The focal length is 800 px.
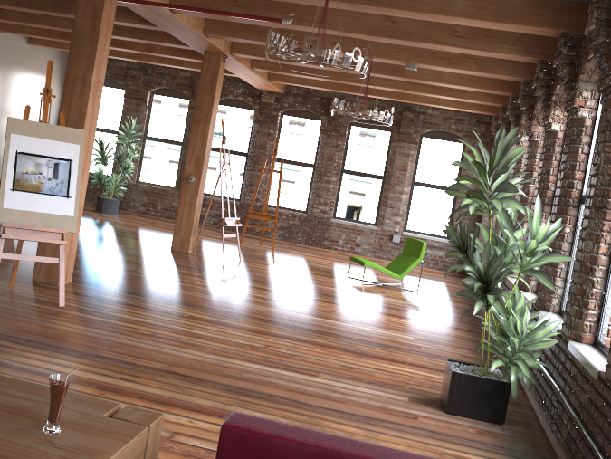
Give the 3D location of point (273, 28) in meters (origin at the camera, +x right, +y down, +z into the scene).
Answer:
(-0.23, -1.49, 5.88)

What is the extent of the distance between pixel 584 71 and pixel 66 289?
5.16 meters

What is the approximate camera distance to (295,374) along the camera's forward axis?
20.1 ft

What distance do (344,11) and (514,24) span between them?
89.4 inches

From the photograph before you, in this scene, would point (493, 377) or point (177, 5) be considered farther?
point (177, 5)

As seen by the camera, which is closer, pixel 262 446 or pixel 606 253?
pixel 262 446

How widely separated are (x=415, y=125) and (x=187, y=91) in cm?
489

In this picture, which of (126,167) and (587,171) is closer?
(587,171)

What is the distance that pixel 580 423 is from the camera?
4.83 metres

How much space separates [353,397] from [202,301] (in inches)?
120

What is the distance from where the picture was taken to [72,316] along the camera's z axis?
22.0 feet

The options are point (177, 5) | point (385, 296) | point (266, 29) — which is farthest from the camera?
point (385, 296)

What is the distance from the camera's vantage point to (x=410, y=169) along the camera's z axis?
16.5 metres

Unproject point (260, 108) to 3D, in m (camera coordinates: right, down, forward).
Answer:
(-0.96, -2.56, 16.83)

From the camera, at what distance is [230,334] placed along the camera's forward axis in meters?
7.11

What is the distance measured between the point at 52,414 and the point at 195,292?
6.36 meters

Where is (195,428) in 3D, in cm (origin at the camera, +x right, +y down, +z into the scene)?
(-62, 111, 452)

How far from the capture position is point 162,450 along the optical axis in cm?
411

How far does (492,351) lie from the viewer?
19.4 ft

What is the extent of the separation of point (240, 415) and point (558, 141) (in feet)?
20.8

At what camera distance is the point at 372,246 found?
16.6 m

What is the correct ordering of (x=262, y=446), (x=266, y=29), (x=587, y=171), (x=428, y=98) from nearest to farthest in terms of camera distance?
(x=262, y=446), (x=587, y=171), (x=266, y=29), (x=428, y=98)

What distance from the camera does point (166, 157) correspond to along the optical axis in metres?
17.4
